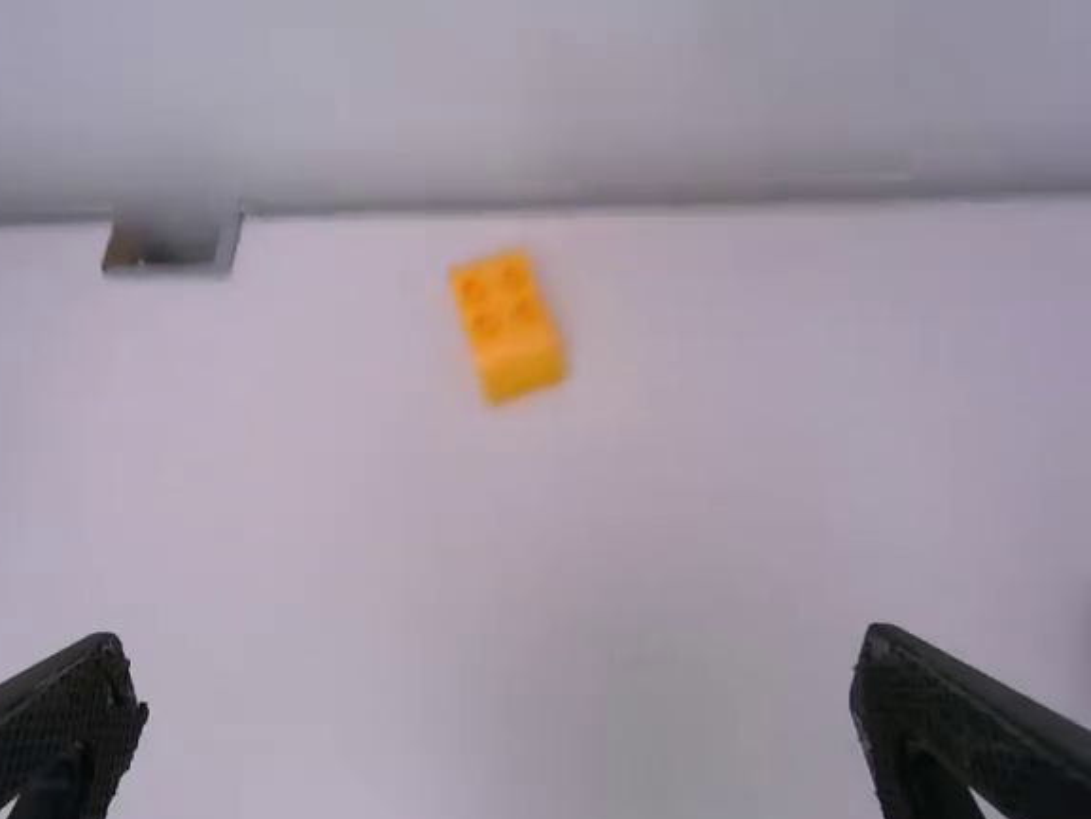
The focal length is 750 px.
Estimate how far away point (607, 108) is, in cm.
30.5
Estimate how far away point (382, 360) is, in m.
0.310
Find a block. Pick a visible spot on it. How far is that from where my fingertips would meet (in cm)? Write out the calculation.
Where the fingertips would meet: pixel (493, 672), depth ~ 9.5 cm
Block: pixel (509, 326), depth ~ 28.6 cm
Ahead = object depth - fingertip depth = 28.6 - 9.5 = 19.1 cm
Right of the fingertips ~ 0.7 cm
Down from the fingertips ~ -6.3 cm
Total distance = sqrt(ahead**2 + right**2 + down**2) = sqrt(19.1**2 + 0.7**2 + (-6.3)**2) = 20.1 cm
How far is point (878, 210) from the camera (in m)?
0.313
